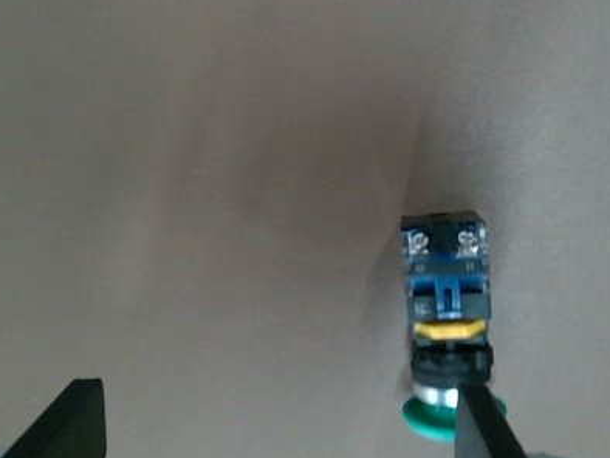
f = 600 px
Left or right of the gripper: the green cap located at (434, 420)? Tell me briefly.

Going by the photo, right.

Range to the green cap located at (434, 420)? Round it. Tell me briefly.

Depth: 21 cm.

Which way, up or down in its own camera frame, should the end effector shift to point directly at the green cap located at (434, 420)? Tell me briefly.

The answer is down.

